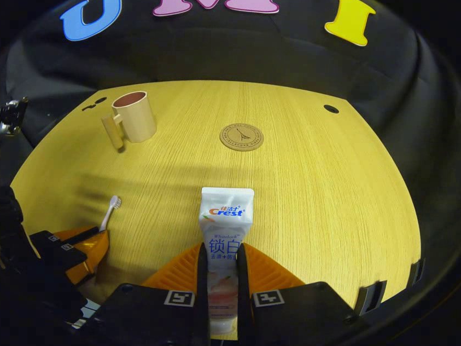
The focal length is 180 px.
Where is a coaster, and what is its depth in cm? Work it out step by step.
Pixel: (240, 135)
Endpoints: (220, 137), (263, 137)
Size in pixels = 263 − 220 = 43 px
Physical size ≈ 8.8 cm
Depth = focal length × physical size ÷ size in pixels = 180 × 8.8 ÷ 43 = 36.8 cm
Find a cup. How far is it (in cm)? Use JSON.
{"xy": [133, 114], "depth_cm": 29.6}
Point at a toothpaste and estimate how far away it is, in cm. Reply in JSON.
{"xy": [226, 218], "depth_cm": 12.4}
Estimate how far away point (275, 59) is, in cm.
44.7
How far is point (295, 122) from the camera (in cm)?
38.7
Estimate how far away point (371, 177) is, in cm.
27.1
